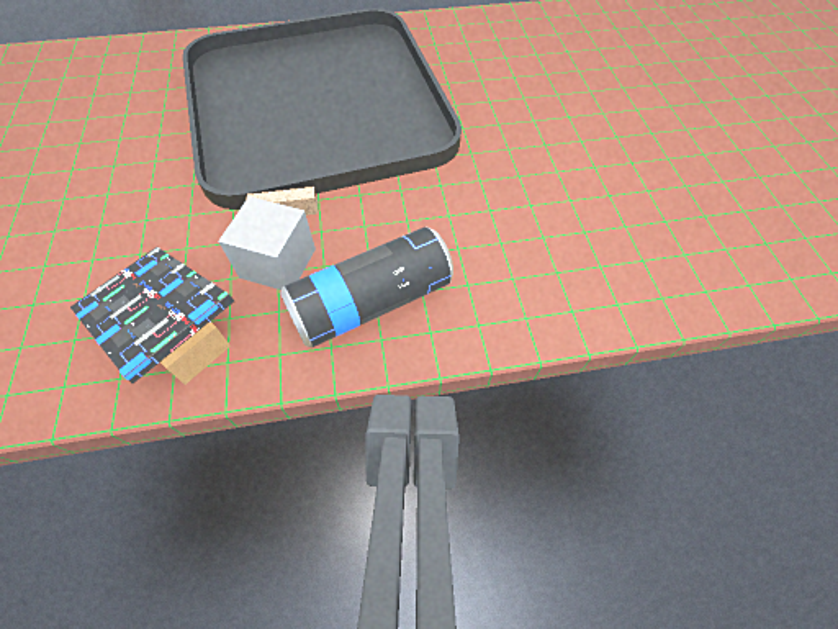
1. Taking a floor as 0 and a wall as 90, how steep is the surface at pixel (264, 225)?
approx. 0 degrees
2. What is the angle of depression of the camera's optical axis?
approx. 60 degrees
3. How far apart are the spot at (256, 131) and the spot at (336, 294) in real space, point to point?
approx. 0.273 m
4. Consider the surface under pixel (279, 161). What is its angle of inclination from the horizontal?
approx. 0 degrees
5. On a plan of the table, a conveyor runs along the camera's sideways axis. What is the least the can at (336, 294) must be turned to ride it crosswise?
approx. 60 degrees
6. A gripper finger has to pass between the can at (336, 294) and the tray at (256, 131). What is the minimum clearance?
approx. 0.103 m
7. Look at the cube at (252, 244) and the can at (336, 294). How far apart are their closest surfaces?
approx. 0.016 m
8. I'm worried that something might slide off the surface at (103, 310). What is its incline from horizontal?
approx. 22 degrees
